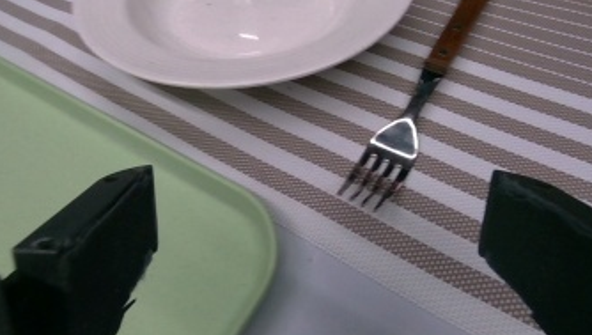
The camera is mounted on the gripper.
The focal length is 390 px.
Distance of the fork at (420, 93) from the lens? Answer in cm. About 21.5 centimeters.
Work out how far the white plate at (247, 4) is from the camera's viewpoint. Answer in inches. Maybe 10.3 inches.
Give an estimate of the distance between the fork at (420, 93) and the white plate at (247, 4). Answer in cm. It comes to 13.4 centimeters.
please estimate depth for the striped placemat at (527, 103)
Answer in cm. About 21.3 centimeters.
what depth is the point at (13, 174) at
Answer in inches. Depth: 7.7 inches.
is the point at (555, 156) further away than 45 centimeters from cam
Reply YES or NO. NO
